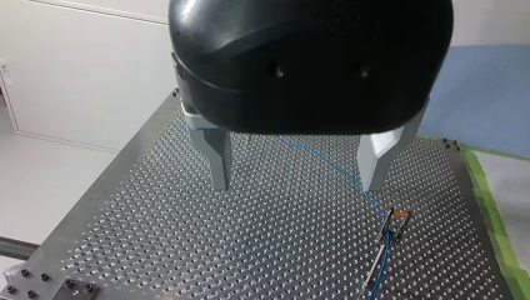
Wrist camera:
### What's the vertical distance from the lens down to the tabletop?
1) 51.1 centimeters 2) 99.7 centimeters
1

